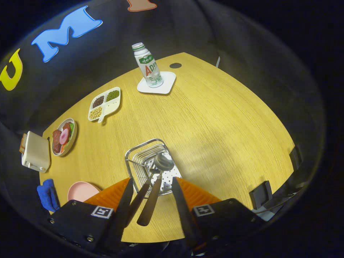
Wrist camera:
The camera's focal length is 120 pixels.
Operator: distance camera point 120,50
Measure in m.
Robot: 0.408 meters
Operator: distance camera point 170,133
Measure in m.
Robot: 0.301 meters
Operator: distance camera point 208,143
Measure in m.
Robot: 0.269 meters
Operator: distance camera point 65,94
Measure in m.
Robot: 0.430 meters
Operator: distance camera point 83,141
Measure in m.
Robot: 0.345 meters
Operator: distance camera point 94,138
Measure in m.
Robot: 0.342 meters
